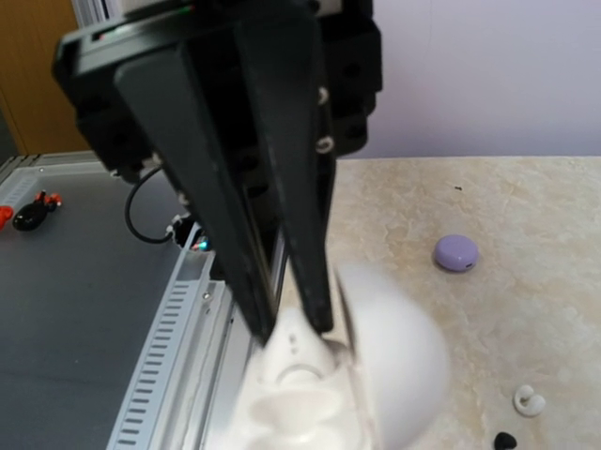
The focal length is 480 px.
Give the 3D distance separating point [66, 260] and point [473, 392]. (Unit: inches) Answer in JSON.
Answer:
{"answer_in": 20}
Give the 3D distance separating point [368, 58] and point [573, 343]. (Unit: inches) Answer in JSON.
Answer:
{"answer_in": 16}
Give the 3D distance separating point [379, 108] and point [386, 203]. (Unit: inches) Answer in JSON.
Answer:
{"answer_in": 7}
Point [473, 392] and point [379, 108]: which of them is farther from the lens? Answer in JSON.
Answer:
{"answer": "point [379, 108]"}
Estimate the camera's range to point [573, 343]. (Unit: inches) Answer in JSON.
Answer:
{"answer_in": 17}
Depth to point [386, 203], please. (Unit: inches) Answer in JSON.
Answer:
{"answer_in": 25}
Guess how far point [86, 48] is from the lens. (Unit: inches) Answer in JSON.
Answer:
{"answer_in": 5}
